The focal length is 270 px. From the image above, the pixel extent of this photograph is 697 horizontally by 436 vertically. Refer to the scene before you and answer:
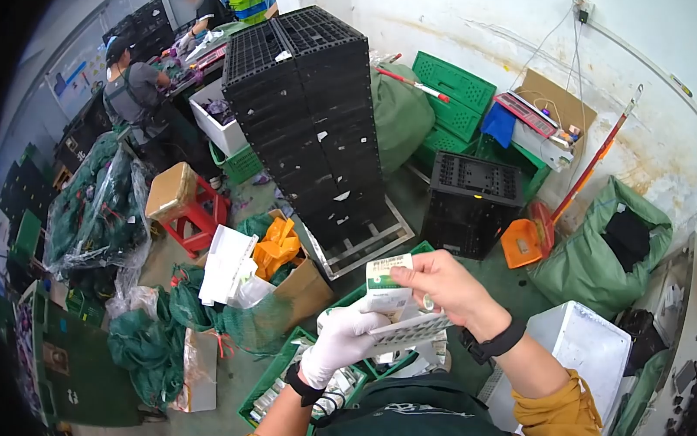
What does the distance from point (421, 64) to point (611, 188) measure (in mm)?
1385

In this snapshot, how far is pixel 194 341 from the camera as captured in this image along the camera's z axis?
45.69 inches

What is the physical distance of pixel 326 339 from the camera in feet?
1.00

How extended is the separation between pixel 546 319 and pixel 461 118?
1254 millimetres

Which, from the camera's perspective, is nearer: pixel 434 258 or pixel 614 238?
pixel 434 258

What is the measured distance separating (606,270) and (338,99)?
131.7 centimetres

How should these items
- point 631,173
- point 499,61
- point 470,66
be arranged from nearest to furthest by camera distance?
point 631,173
point 499,61
point 470,66

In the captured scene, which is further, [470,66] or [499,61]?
[470,66]

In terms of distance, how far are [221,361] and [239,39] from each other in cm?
166.7

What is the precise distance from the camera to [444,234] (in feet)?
5.08

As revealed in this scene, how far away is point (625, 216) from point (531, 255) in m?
0.67

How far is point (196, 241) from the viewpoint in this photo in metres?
1.58

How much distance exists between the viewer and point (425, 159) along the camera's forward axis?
175.0 centimetres

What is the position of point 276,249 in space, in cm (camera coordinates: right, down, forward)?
(-29.0, 12.3, 103.0)

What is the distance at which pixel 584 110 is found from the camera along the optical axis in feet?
2.58

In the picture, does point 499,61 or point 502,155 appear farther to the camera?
point 502,155

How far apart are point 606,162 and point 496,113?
0.66m

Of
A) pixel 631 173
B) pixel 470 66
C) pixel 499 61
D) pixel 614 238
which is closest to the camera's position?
pixel 631 173

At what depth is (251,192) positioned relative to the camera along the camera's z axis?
200.0cm

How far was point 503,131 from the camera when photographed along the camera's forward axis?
1081mm

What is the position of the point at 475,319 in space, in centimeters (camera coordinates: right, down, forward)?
(14.0, 11.6, 26.0)

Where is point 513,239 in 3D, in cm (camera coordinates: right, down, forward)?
(102.4, 13.4, 143.6)

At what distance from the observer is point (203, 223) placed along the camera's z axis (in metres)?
1.55
